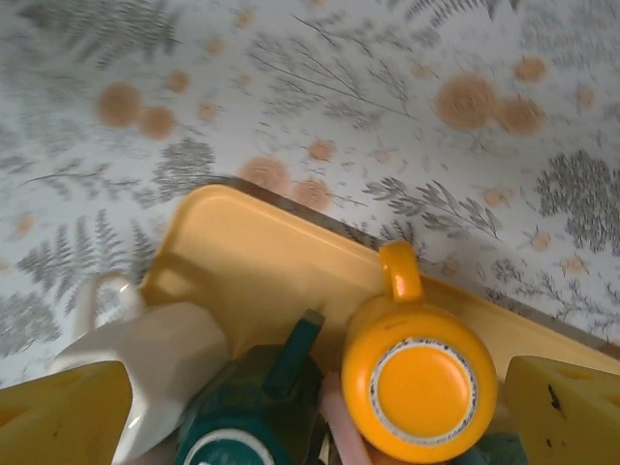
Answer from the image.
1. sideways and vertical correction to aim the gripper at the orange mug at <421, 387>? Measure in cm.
5.2 centimeters to the right, 7.4 centimeters down
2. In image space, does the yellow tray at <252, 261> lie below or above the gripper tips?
Above
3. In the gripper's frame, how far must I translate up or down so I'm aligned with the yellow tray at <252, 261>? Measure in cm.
7.4 centimeters down
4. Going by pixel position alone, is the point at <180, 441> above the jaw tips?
No
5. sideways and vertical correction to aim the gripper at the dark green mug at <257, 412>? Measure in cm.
2.8 centimeters to the left, 8.8 centimeters down
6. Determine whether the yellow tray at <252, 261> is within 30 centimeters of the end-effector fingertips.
Yes
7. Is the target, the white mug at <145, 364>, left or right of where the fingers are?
Left
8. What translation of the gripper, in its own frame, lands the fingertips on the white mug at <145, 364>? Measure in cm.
8.9 centimeters to the left, 7.6 centimeters down, 8.1 centimeters forward
